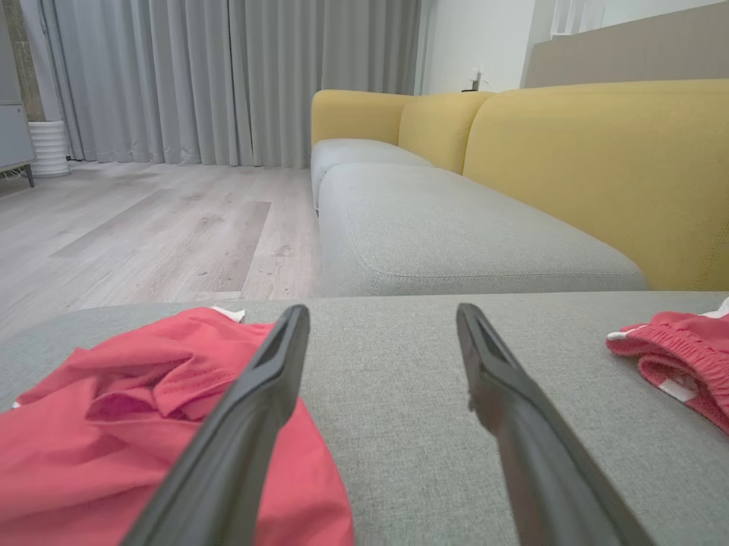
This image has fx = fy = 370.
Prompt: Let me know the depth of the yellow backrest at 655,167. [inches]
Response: 27.4

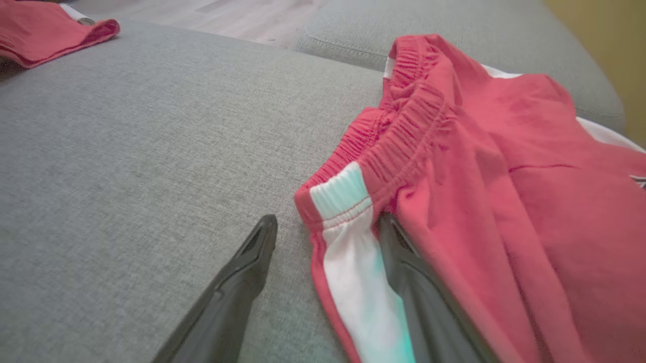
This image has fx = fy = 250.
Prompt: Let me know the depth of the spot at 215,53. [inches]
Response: 9.3

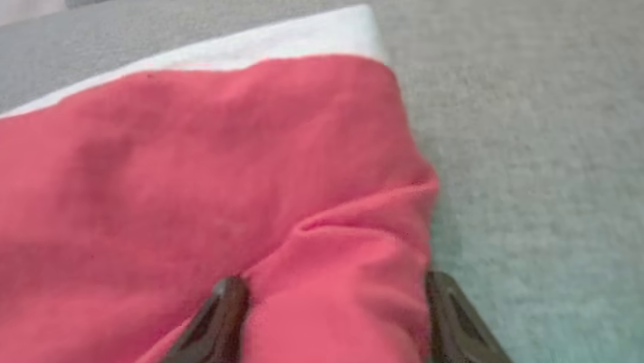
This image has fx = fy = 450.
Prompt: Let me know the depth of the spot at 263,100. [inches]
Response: 4.1

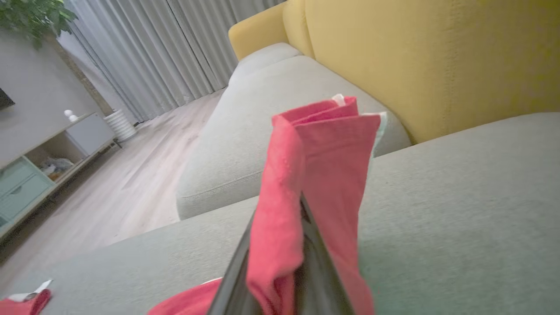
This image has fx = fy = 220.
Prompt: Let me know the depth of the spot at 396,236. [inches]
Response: 7.8

